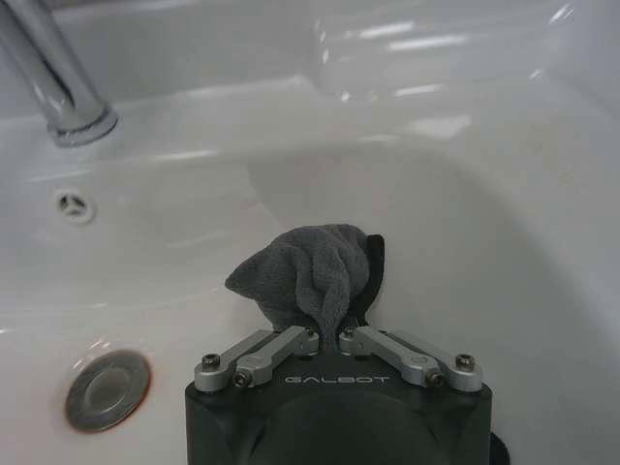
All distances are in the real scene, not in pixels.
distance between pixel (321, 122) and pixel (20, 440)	31 cm
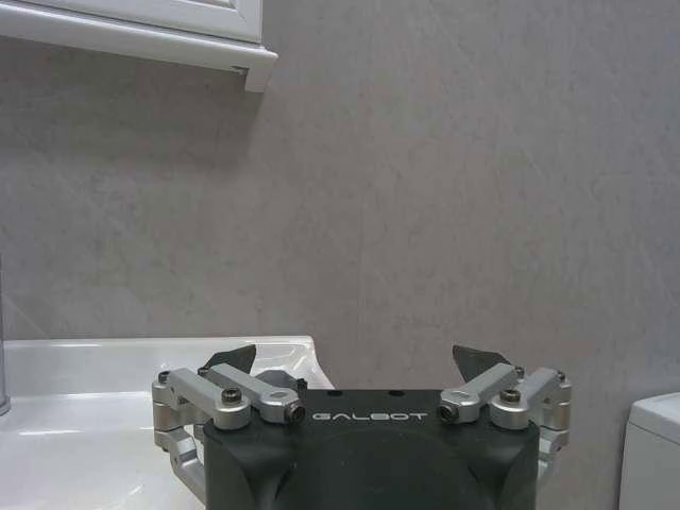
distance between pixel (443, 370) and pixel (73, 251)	61 cm
